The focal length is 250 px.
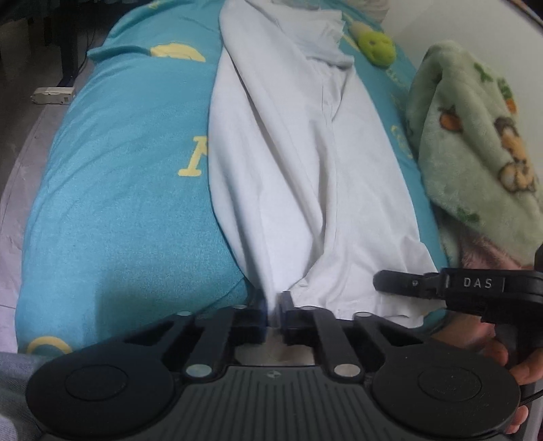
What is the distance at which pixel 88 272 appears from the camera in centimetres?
13.6

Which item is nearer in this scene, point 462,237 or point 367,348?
point 367,348

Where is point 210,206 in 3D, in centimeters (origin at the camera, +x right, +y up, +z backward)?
(-4.9, 2.3, -19.0)

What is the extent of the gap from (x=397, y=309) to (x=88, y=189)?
0.28m

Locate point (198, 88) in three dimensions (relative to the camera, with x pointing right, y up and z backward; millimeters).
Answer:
(-78, 152, -222)

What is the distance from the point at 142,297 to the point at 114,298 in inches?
0.78

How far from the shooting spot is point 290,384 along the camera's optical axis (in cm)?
5.5

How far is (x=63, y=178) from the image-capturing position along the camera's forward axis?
0.481 ft

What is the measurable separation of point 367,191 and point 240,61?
19.8 cm

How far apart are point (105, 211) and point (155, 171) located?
5.0cm

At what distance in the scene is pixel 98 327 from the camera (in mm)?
129

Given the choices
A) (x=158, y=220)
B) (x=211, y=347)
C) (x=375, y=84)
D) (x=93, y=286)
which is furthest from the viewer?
(x=375, y=84)

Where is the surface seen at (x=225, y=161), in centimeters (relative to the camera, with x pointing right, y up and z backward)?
(-3.8, 5.8, -18.8)

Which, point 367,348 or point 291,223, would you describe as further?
point 291,223

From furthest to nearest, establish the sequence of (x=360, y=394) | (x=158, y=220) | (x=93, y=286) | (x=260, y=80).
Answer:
(x=260, y=80), (x=158, y=220), (x=93, y=286), (x=360, y=394)

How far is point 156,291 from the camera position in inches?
6.08

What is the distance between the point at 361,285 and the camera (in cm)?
20.8

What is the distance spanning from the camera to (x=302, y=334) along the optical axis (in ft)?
0.33

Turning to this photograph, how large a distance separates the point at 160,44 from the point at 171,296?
292mm

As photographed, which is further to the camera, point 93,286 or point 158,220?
point 158,220

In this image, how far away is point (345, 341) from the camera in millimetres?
75

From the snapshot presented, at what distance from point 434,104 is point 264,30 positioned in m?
0.34

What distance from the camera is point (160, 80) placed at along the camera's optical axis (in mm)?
205
